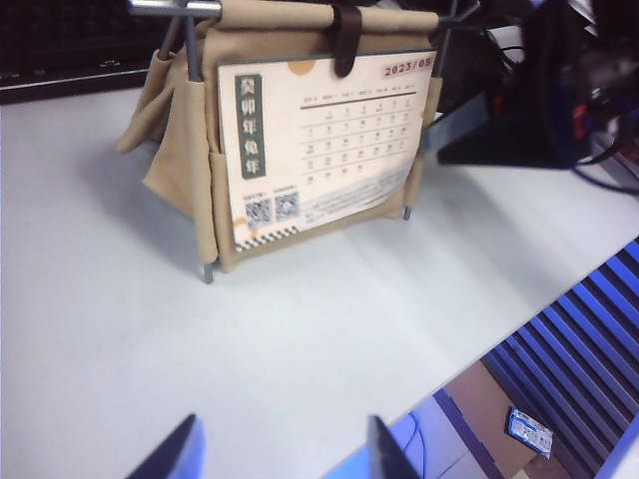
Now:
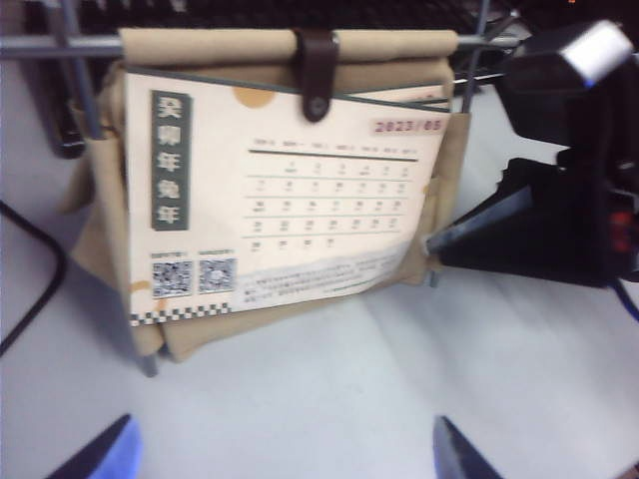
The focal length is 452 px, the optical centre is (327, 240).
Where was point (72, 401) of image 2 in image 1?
out of view
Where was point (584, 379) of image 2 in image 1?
[433, 304]
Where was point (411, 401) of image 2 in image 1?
[285, 333]
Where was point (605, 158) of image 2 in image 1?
moved
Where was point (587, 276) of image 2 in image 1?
moved
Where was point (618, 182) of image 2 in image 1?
moved
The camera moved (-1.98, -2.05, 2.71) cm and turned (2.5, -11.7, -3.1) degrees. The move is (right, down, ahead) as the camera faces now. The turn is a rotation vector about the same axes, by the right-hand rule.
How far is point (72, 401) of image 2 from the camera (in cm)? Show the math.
Match in image 1: out of view, so can't triangulate
Depth by eye: about 22.1 cm
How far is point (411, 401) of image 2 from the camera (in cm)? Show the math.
Match in image 1: (285, 333)
Lens distortion: small
Corrected for the turn = (285, 333) rotated by (-2.5, 11.7, 3.1) degrees = (372, 354)
Parallax in y = 354 - 401 = -47 px
Pixels from centre = 354 - 240 = 114 px
Depth = (focal length * move down - pixels from centre * move ahead) / parallax = (452 * (-2.05) - 114 * 2.71) / (-47) = (-926.6 - 308.94) / (-47) = -1235.54 / (-47) = 26.3 cm
